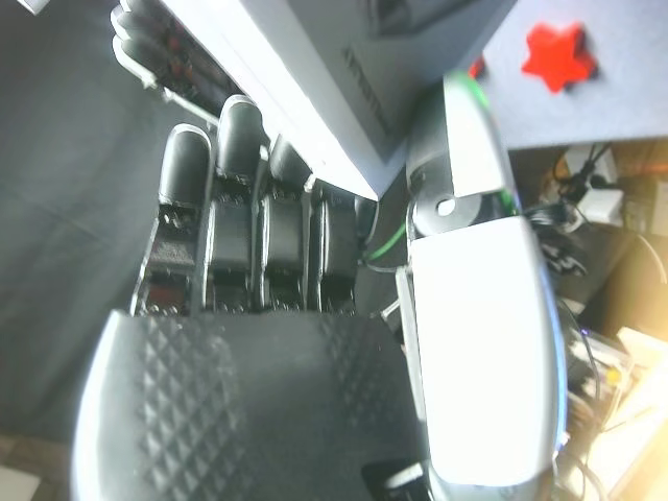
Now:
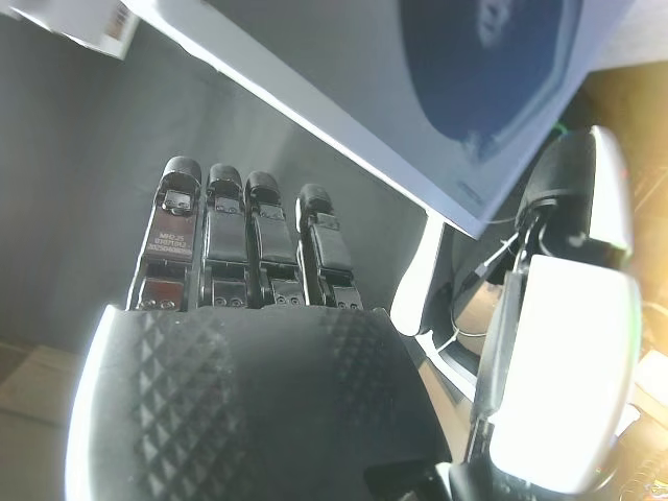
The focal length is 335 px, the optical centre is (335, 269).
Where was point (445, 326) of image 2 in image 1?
hidden
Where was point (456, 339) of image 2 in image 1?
hidden
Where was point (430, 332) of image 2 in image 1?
hidden
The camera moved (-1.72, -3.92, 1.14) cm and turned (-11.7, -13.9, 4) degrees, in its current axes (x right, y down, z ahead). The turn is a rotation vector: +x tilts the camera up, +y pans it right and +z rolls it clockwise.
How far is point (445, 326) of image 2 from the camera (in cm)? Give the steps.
In image 1: hidden, so can't triangulate
Depth ≈ 52.9 cm
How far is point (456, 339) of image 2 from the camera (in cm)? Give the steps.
In image 1: hidden, so can't triangulate
Depth ≈ 53.4 cm
